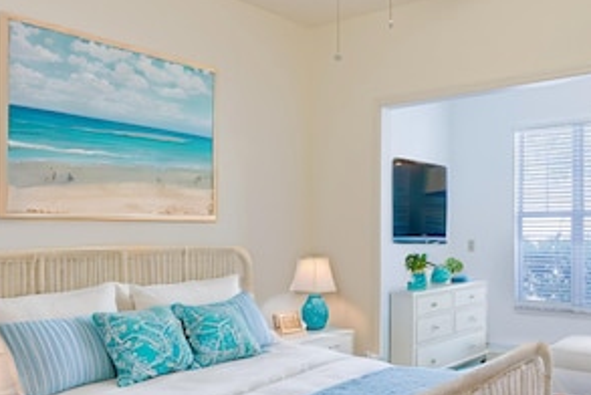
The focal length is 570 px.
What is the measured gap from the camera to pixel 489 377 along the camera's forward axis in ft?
6.94

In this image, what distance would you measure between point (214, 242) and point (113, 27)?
1.46 metres

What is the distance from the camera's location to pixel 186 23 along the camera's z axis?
3984 millimetres

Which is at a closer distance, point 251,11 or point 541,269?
point 251,11

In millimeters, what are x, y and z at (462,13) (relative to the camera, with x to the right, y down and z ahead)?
(1161, -1260, 3821)

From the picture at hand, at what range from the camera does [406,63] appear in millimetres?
4157

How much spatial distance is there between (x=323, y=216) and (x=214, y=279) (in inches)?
45.9

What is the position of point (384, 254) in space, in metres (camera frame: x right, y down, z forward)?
(0.72, 0.45, 4.41)

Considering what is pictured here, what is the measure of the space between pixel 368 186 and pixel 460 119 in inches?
90.5

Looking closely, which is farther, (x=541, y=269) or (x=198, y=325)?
(x=541, y=269)

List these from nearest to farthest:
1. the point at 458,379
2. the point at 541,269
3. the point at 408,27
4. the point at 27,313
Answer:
the point at 458,379 → the point at 27,313 → the point at 408,27 → the point at 541,269

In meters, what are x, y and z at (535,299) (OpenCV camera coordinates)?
(2.53, 1.07, 5.61)

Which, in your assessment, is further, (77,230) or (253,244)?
(253,244)

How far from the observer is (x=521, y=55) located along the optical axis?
3.49 meters

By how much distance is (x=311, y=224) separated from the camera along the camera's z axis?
4.75 meters

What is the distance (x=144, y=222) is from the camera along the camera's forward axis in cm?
370

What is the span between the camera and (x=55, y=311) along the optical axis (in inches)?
116

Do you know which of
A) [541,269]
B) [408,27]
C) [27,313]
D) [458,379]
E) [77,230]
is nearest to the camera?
[458,379]

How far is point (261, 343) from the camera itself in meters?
3.26

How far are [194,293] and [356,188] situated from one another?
1.60m

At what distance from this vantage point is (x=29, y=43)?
331cm

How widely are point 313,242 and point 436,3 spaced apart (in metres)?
2.08

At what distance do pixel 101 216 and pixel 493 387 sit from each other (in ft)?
7.86
